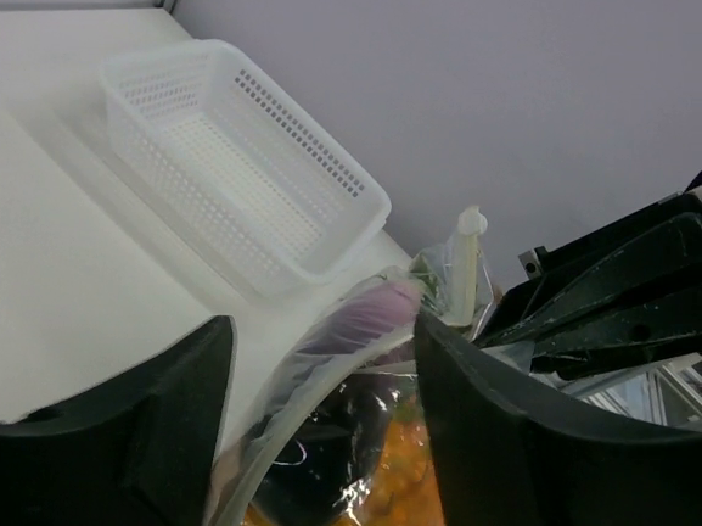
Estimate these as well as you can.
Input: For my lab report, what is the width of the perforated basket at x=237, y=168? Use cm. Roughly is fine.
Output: Something like 34cm.
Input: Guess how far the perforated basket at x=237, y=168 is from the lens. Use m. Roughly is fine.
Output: 0.70m, roughly.
